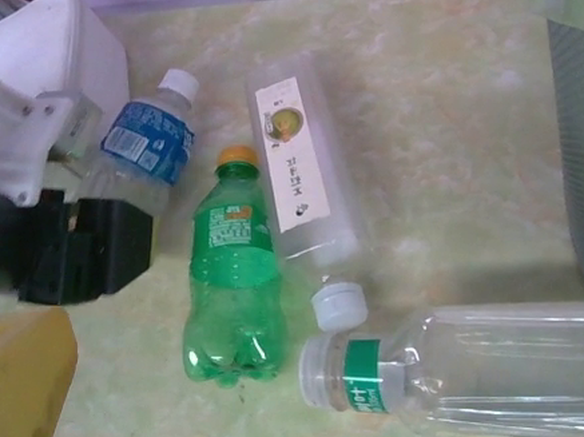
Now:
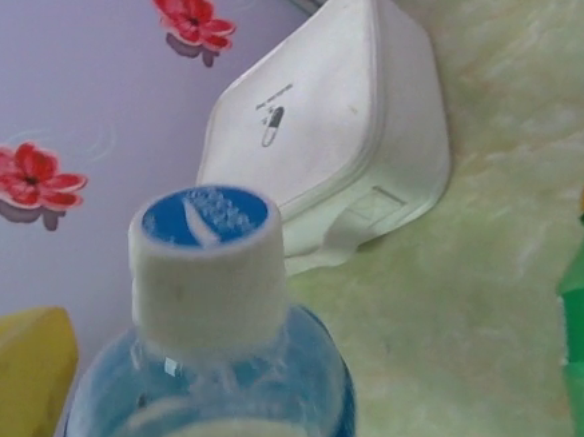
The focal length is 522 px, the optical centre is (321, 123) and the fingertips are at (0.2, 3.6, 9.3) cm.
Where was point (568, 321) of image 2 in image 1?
[195, 233]
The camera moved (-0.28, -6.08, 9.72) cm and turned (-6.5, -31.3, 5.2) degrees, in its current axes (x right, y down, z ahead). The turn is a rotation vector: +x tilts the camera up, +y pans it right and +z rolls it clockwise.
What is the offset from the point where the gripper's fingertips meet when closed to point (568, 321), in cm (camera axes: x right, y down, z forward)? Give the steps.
Match in image 1: (195, 233)
Lens distortion: small
With the camera's turn undone = (195, 233) rotated by (6.5, 31.3, -5.2) degrees = (496, 171)
Disparity in y = 171 - 321 = -150 px
Pixels from centre = 171 - 123 = 48 px
Depth = (focal length * move down - pixels from centre * move ahead) / disparity = (522 * (-6.08) - 48 * 9.72) / (-150) = (-3173.76 - 466.56) / (-150) = -3640.32 / (-150) = 24.3 cm
Right of the camera = (x - centre x) * depth / focal length = (568 - 321) * 24.3 / 522 = 11.5 cm
Down from the camera = (y - centre y) * depth / focal length = (321 - 123) * 24.3 / 522 = 9.2 cm
From the fingertips = (right, down, depth) - fingertips = (11.5, 9.2, 24.3) - (0.2, 3.6, 9.3) = (11.3, 5.6, 15.0) cm
If I closed now, would that point be between the fingertips? no
